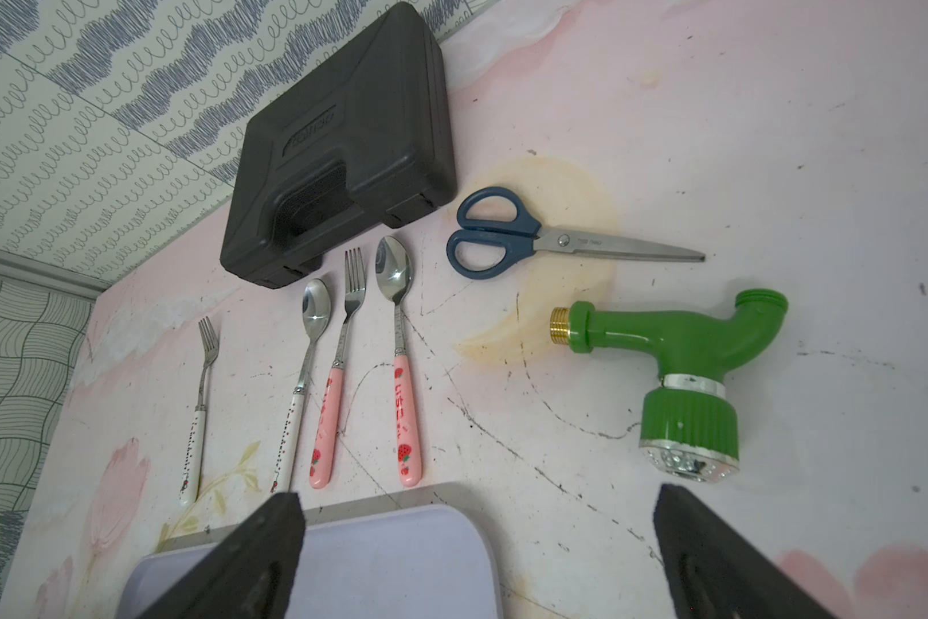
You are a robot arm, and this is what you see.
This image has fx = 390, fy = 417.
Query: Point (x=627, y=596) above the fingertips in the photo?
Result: No.
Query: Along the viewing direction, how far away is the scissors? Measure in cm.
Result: 26.9 cm.
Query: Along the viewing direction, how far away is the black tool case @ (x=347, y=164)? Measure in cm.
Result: 30.2 cm.
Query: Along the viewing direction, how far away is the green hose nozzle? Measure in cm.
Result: 17.7 cm.
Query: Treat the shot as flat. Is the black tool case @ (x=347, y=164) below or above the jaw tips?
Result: Above.
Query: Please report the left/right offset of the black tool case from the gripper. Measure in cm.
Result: Left by 10.2 cm.
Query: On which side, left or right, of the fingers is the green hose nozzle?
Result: Right.
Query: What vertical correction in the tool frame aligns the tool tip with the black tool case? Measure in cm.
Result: Up by 3.6 cm.
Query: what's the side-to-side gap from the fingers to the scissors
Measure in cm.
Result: Right by 3.0 cm.
